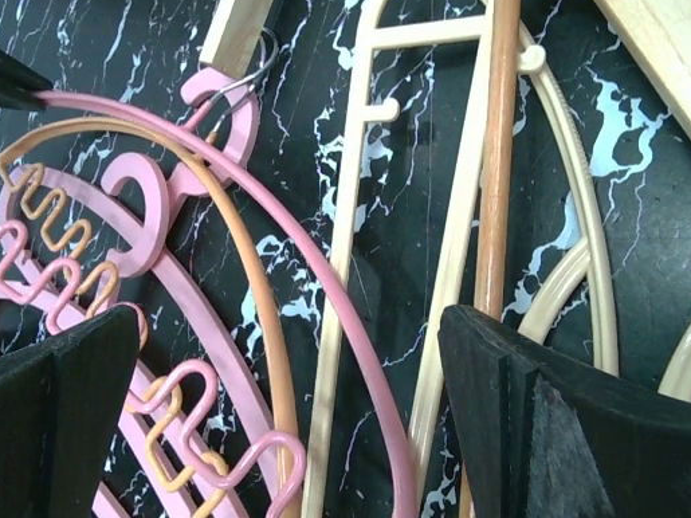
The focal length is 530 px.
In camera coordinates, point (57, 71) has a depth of 438 millimetres.
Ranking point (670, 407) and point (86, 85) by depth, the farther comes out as point (86, 85).
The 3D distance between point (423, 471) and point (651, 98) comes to 156 millimetres.
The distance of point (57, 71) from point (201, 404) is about 336 millimetres.
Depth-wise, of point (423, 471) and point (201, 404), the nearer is point (423, 471).
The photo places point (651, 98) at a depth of 187 millimetres.
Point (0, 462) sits 78 millimetres from the camera.
